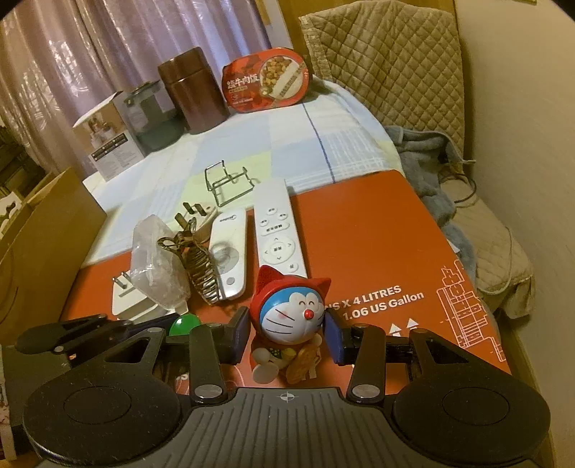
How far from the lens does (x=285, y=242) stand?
244 millimetres

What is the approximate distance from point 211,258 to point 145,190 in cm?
30.5

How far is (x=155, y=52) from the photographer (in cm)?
104.8

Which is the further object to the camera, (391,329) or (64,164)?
(64,164)

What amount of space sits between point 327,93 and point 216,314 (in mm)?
485

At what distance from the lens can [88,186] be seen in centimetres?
62.6

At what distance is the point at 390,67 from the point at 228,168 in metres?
0.479

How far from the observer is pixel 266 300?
12.8 centimetres

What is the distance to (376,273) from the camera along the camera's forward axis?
21.1 cm

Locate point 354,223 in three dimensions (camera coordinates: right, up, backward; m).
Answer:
(0.066, 0.025, -0.253)

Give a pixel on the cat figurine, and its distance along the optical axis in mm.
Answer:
[288,317], 121 mm

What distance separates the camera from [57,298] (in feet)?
0.969

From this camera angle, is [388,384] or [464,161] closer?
[388,384]

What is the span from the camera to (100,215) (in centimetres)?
42.4

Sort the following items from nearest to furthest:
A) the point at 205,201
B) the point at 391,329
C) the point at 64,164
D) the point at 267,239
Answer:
the point at 391,329 < the point at 267,239 < the point at 205,201 < the point at 64,164

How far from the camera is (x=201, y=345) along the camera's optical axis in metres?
0.081

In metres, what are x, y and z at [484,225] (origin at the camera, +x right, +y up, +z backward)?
(0.508, 0.061, -0.555)

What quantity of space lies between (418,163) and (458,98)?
240 millimetres
